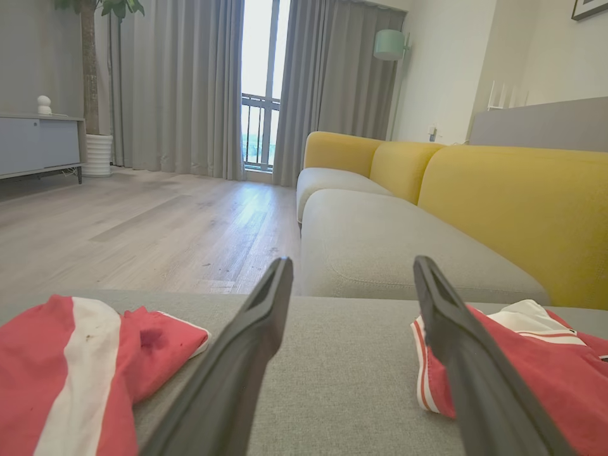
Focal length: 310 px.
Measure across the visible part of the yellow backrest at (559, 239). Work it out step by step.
True span ≈ 39.5 cm
Opposite edges: (549, 296), (575, 151)
Apparent span = √((575 − 549)² + (296 − 151)²) = 147 px
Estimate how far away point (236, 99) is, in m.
3.30
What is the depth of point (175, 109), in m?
3.23
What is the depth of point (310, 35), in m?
3.23
